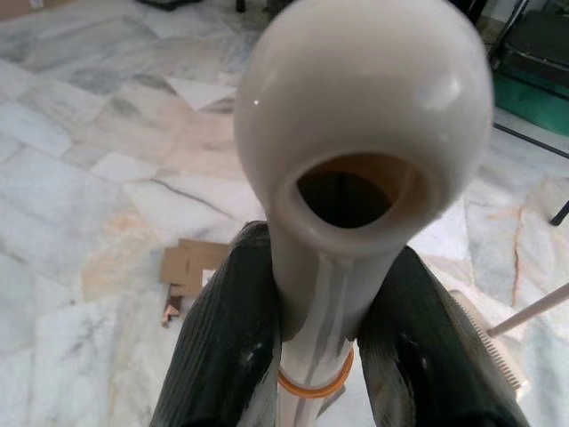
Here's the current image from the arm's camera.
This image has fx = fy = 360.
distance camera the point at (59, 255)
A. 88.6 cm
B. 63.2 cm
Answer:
A
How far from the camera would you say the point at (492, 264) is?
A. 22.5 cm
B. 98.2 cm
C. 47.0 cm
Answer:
B
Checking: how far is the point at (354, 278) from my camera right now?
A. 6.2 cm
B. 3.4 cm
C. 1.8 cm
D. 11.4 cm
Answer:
A
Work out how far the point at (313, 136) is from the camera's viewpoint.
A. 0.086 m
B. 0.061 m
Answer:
B
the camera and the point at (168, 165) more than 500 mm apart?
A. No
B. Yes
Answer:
B
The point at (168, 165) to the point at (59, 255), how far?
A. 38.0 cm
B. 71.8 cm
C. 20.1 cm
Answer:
A
